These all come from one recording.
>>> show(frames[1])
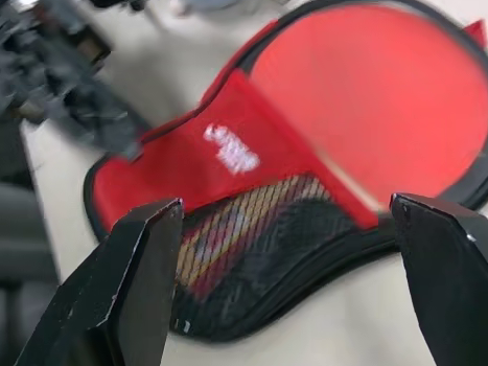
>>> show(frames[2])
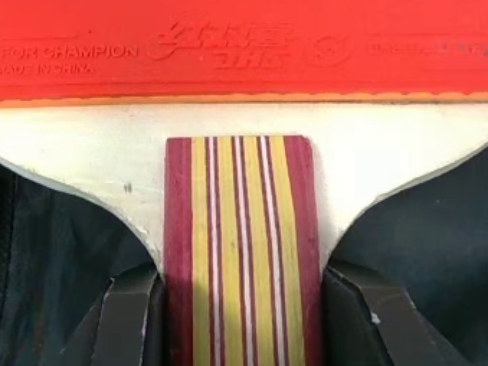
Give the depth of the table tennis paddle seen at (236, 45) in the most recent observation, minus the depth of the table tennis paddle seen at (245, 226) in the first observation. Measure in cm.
-10.9 cm
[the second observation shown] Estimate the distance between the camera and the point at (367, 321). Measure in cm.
approx. 7.3 cm
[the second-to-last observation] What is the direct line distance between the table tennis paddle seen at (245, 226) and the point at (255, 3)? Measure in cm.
approx. 17.9 cm
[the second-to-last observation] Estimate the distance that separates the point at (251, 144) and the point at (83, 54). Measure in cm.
approx. 9.8 cm
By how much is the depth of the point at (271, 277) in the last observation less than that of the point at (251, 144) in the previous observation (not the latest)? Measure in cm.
14.7 cm
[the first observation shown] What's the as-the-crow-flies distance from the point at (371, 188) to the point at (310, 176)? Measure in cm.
approx. 3.4 cm
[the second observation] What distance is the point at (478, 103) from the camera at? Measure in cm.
approx. 10.9 cm
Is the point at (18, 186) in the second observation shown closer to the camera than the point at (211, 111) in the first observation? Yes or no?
yes
